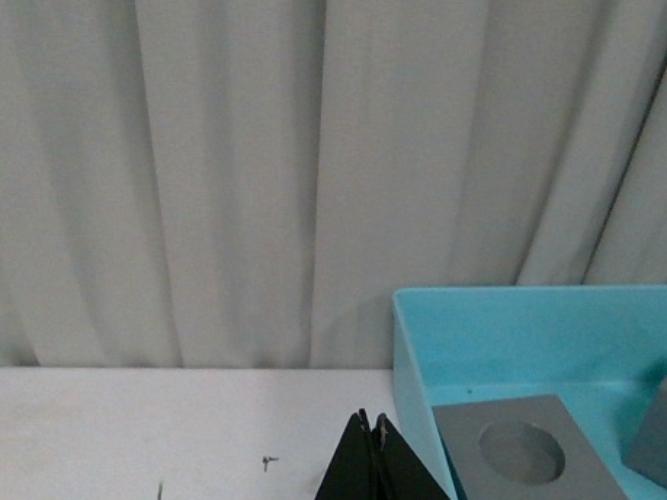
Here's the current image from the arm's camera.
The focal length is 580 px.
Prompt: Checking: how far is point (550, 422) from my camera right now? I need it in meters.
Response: 0.367

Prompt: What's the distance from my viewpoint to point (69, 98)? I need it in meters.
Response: 0.381

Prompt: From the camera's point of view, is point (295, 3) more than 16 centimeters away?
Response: yes

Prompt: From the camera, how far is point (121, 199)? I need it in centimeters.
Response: 42.6

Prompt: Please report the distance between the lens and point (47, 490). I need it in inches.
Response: 15.9

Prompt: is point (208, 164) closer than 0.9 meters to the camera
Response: yes

